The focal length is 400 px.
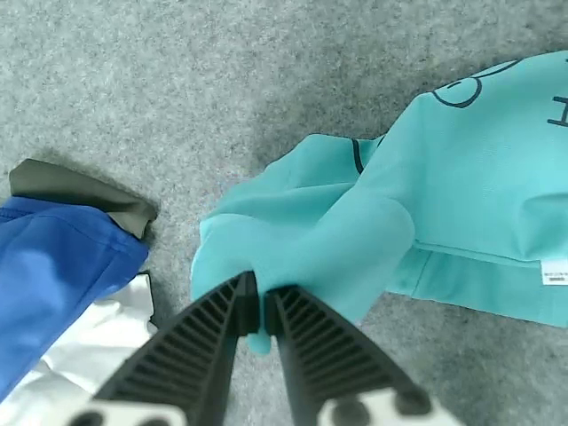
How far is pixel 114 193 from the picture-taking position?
0.994ft

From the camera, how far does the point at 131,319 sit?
27.5 cm

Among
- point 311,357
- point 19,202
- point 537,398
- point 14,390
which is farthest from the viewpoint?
point 19,202

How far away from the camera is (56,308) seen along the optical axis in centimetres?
23.2

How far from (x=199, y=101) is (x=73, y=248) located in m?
0.134

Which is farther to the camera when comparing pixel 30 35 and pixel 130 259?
pixel 30 35

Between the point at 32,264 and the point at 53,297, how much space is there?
0.92 inches

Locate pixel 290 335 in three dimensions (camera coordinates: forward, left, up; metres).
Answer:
(0.102, -0.002, -0.031)

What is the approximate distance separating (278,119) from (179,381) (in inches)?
9.00

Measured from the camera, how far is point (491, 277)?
0.247 m

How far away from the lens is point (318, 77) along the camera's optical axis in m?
0.282

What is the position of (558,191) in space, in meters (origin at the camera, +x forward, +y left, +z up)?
(0.217, -0.149, 0.012)

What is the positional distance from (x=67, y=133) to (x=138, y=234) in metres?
0.110

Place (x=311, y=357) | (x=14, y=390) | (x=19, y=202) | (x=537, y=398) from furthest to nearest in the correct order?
(x=19, y=202), (x=537, y=398), (x=14, y=390), (x=311, y=357)

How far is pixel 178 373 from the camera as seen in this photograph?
8.6 cm

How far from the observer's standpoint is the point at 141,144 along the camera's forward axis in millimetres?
308

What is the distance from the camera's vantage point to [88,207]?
0.289 metres

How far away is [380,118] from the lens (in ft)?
0.899

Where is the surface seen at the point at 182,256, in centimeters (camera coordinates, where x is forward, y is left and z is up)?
(30.0, 7.5, -3.2)

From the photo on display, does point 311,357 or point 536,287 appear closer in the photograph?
point 311,357

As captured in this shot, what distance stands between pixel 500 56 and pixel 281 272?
228mm

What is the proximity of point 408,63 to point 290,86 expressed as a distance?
0.081 metres

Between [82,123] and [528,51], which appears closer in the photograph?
[528,51]
